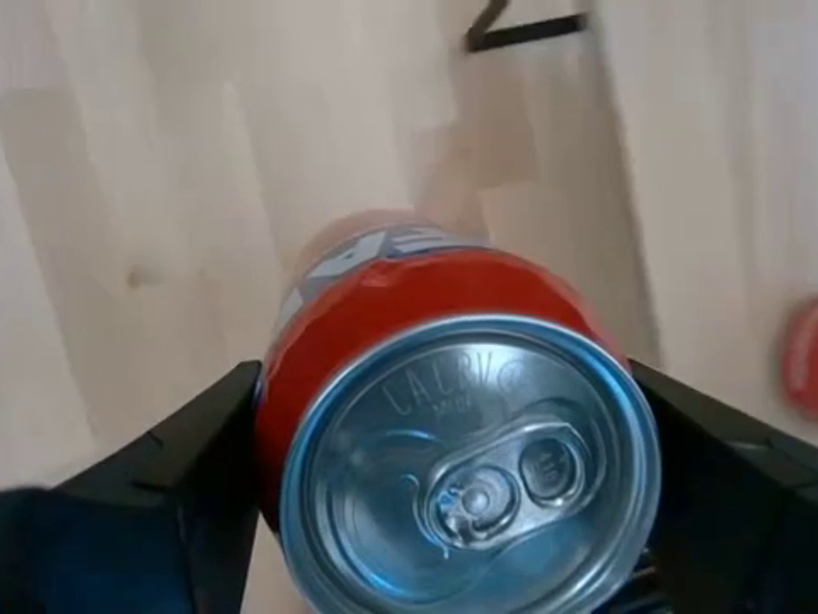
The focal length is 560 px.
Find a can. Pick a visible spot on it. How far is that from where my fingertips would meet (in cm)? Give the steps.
Where the fingertips would meet: at (441, 402), depth ≈ 10.9 cm
Can: at (457, 446), depth ≈ 8.4 cm
Forward = object depth − fingertip depth = 8.4 − 10.9 = -2.5 cm
Right of the fingertips ≈ 0.0 cm
Down from the fingertips ≈ 0.2 cm
Straight-line distance = √(forward² + right² + down²) = √((-2.5)² + 0.0² + 0.2²) = 2.5 cm
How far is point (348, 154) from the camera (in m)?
0.361
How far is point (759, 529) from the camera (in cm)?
6.6
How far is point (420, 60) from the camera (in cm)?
36.5
